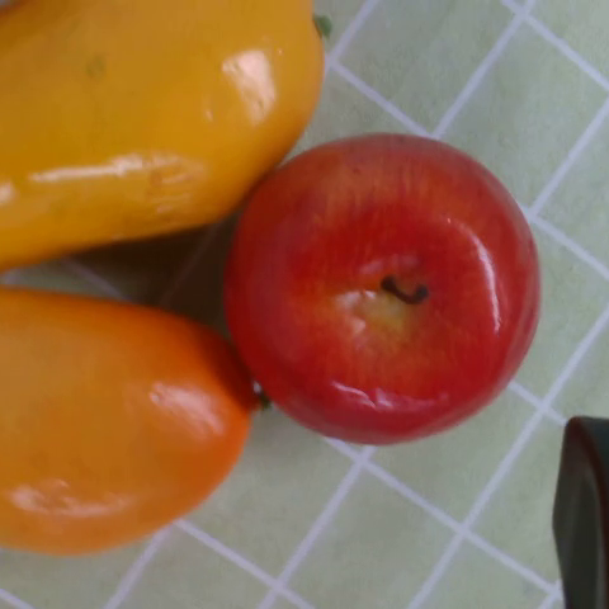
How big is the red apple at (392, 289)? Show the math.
Physical span: about 7.8 cm
Endpoints: (225, 289), (539, 289)
Span in the image = 539 - 225 = 314 px
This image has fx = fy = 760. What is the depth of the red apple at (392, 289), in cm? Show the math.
Distance = focal length * physical span / span in the image = 760 * 7.8 / 314 = 18.9 cm
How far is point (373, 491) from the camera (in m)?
0.246
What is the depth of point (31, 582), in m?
0.240
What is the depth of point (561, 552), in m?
0.113
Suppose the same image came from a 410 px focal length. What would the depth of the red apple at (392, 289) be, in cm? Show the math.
Distance = focal length * physical span / span in the image = 410 * 7.8 / 314 = 10.2 cm
